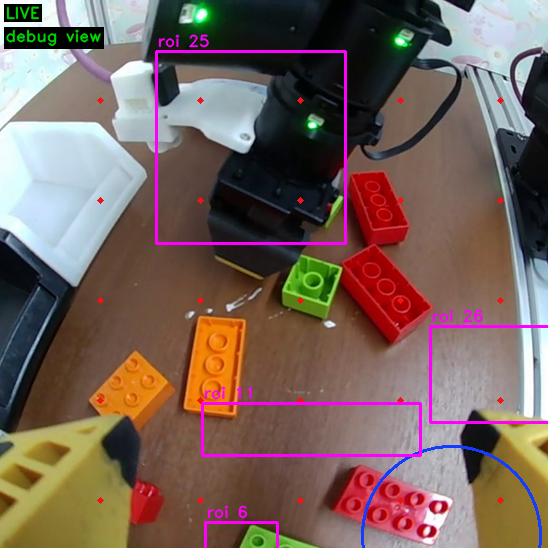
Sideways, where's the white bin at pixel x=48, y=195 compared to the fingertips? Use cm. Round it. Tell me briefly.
Maybe 26 cm left.
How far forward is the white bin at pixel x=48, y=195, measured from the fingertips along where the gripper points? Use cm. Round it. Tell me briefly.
27 cm forward.
